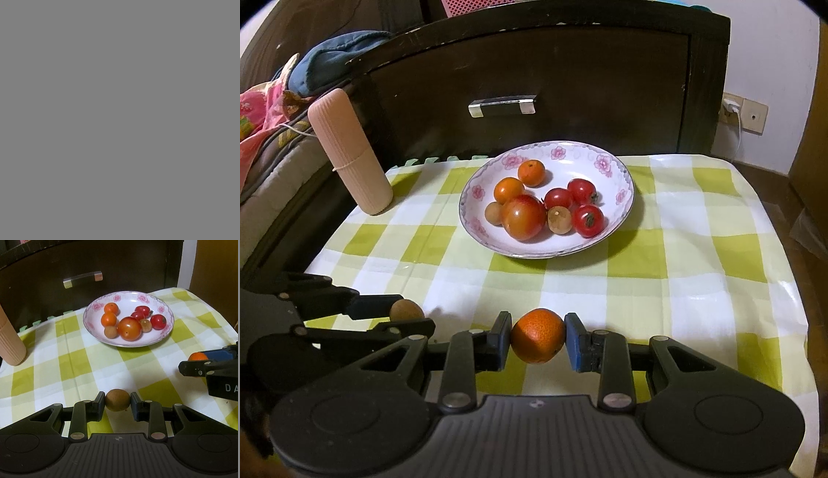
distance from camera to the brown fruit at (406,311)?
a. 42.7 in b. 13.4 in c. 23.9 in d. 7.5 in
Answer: d
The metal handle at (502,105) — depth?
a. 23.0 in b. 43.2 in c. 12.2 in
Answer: c
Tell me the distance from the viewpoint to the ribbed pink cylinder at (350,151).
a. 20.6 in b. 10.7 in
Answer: b
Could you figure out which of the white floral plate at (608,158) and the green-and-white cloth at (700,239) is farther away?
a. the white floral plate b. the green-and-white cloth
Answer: a
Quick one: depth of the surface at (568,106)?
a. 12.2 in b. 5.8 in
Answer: a
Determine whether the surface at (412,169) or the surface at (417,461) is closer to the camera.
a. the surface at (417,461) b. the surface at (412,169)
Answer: a
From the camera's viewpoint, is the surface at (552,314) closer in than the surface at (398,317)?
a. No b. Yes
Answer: b
